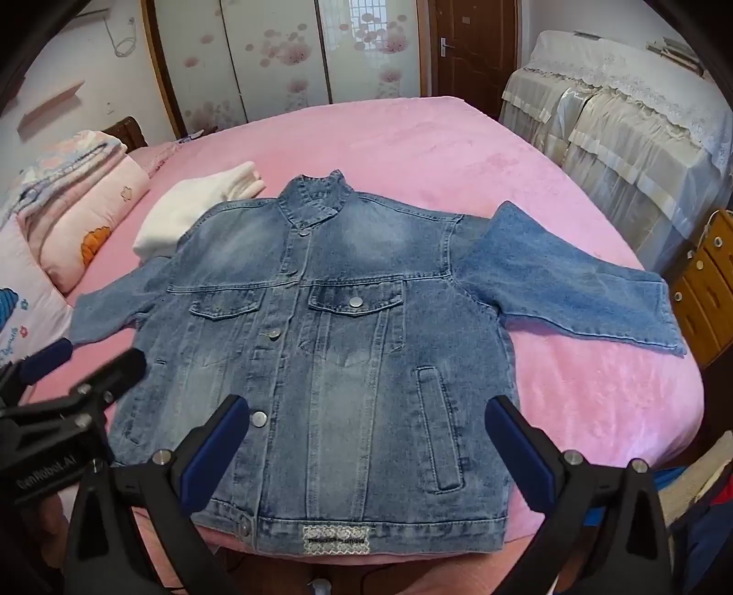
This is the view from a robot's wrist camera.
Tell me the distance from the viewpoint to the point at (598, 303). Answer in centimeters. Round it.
roughly 30 cm
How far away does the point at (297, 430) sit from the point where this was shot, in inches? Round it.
roughly 10 in
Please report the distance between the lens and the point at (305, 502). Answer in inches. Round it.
roughly 8 in
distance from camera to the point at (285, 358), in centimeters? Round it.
roughly 31 cm
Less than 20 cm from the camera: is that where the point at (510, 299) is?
nope
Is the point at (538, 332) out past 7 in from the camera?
yep
